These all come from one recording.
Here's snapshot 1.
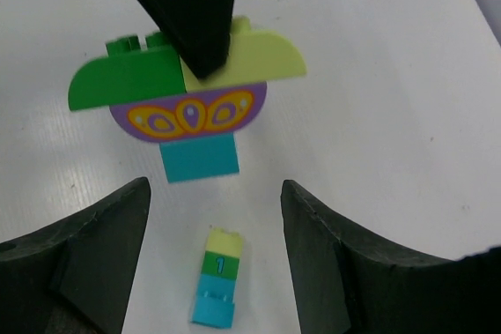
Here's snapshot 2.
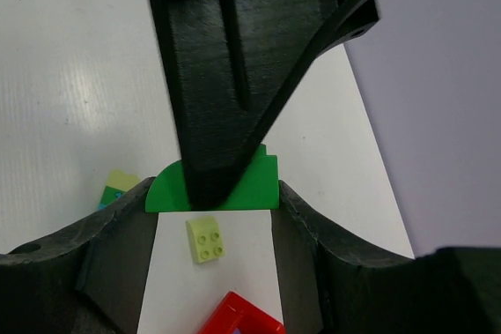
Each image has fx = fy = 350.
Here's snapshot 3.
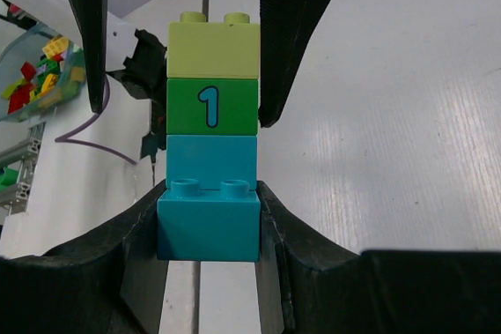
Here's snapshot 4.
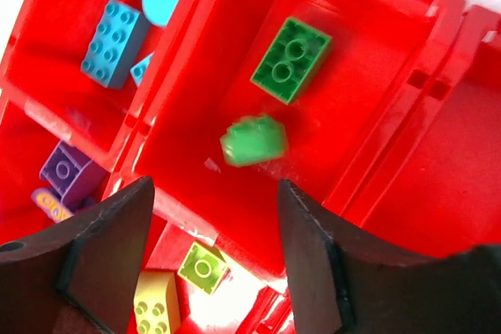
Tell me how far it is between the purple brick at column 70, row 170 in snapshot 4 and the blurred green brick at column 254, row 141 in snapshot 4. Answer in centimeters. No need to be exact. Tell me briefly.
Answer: approx 15cm
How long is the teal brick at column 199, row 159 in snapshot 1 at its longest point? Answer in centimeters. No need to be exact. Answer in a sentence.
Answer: It's about 3cm long.
